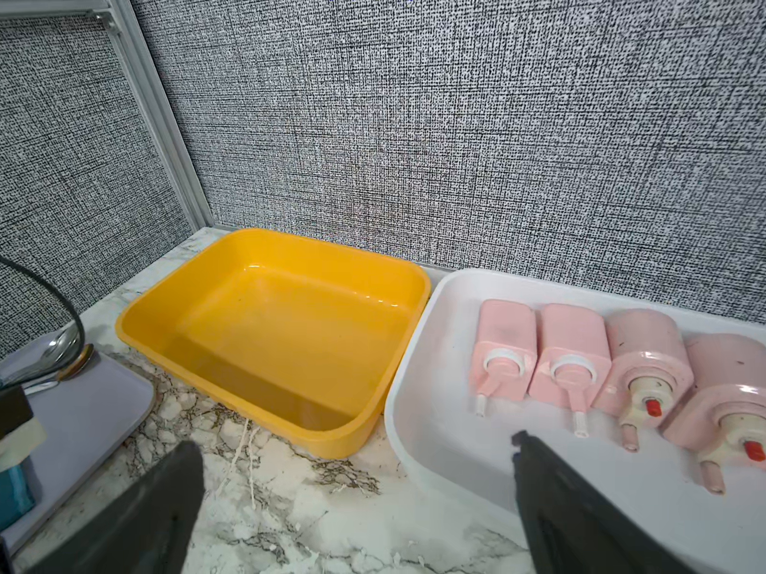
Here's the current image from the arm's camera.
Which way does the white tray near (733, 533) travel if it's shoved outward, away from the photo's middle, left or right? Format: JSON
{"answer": "right"}
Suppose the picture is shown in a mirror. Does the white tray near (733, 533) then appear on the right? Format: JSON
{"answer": "no"}
